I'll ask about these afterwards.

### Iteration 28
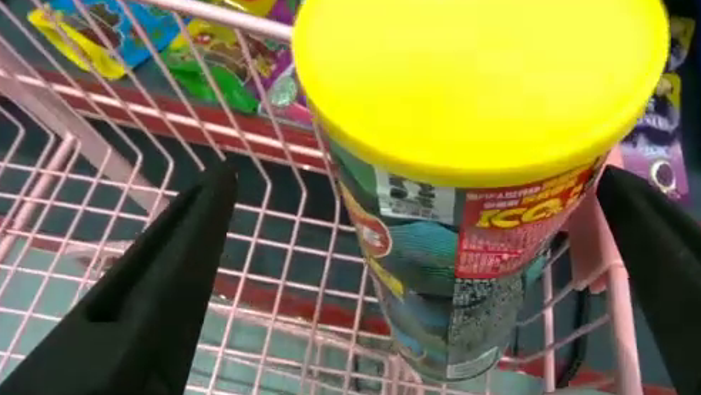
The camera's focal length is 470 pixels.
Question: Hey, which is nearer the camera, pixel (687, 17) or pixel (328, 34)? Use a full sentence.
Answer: Depth-wise, of pixel (687, 17) and pixel (328, 34), the nearer is pixel (328, 34).


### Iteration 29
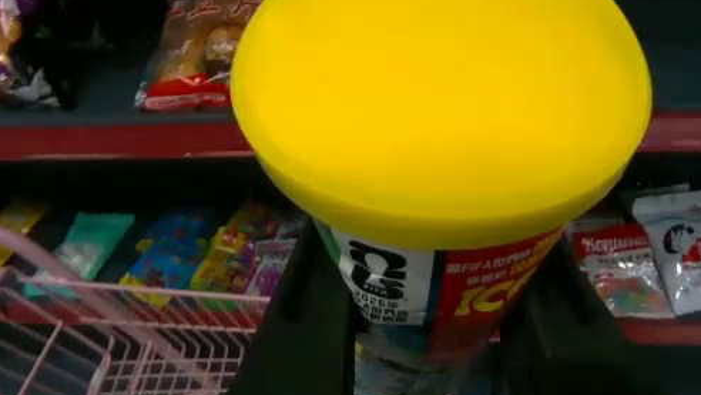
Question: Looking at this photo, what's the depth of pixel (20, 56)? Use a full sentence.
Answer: From the viewpoint of this photo, pixel (20, 56) is 62.1 centimetres away.

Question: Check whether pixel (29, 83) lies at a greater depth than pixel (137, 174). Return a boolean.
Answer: False

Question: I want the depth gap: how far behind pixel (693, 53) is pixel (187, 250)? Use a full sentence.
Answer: Measured from the camera, pixel (187, 250) sits behind pixel (693, 53) by 43.6 centimetres.


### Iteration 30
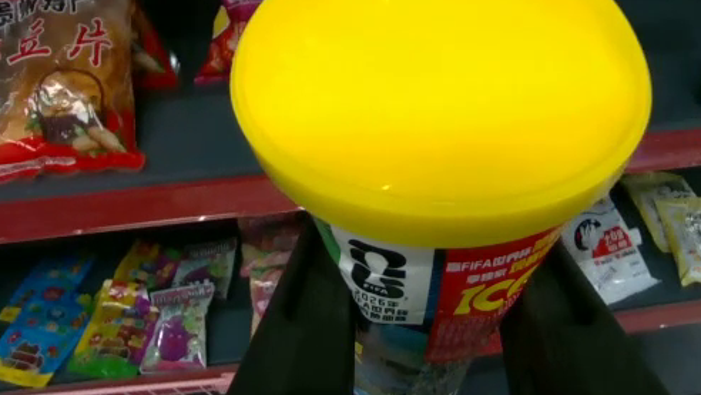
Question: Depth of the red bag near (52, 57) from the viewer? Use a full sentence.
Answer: The red bag near (52, 57) sits 46.4 centimetres from the camera.


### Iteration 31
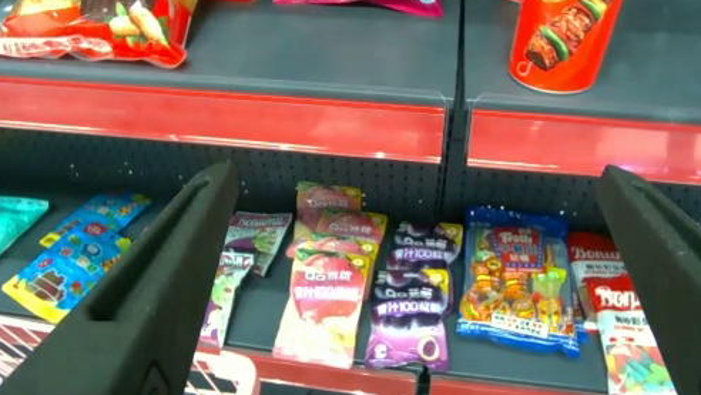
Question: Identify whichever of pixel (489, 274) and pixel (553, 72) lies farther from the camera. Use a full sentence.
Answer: In terms of distance to the camera, between pixel (489, 274) and pixel (553, 72) the larger belongs to pixel (489, 274).

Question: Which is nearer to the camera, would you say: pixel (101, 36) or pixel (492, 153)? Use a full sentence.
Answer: Between pixel (101, 36) and pixel (492, 153), the one that comes first in depth is pixel (492, 153).

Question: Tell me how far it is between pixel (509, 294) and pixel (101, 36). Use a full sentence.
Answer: The segment joining pixel (509, 294) and pixel (101, 36) has a length of 56.3 centimetres.

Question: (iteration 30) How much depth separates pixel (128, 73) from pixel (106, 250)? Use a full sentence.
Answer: The depth gap between pixel (128, 73) and the farther pixel (106, 250) is 40.7 centimetres.

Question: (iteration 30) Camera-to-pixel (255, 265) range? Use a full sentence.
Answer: In camera coordinates, pixel (255, 265) has a depth of 84.1 centimetres.

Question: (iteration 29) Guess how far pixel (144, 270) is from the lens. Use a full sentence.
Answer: Looking through the camera, pixel (144, 270) is about 93.4 centimetres away.

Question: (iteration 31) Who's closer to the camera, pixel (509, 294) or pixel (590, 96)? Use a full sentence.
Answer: Of pixel (509, 294) and pixel (590, 96), the lower depth value goes to pixel (590, 96).

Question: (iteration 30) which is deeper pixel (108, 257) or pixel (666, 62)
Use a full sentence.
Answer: As for pixel (108, 257) and pixel (666, 62), the farther away is pixel (108, 257).

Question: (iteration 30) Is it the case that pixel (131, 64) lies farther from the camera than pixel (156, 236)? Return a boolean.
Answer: False

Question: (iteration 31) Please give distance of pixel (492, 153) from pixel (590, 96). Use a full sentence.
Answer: Going straight from pixel (492, 153) to pixel (590, 96) covers 7.8 centimetres.

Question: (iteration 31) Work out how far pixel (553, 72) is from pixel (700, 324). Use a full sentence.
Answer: Taking depth into account, pixel (553, 72) and pixel (700, 324) are 26.8 centimetres apart.

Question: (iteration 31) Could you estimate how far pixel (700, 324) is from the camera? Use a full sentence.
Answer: The range from the camera to pixel (700, 324) is 8.3 centimetres.

